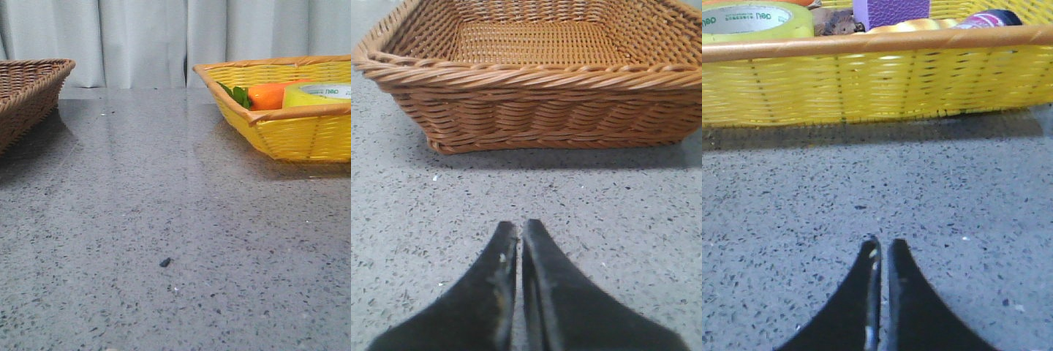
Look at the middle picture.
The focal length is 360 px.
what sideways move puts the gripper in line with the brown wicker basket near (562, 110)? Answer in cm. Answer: 2.7 to the right
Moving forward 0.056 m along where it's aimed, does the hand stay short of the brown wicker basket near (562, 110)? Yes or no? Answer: Yes.
